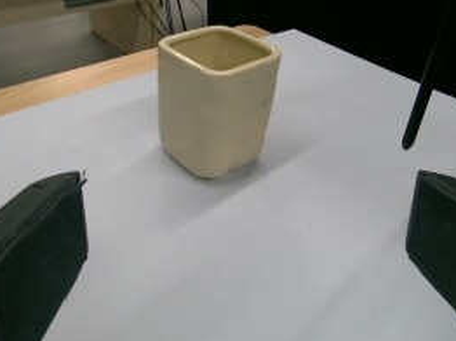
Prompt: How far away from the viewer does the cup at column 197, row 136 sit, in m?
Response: The cup at column 197, row 136 sits about 0.31 m away.

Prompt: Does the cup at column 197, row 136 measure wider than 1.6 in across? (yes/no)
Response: yes

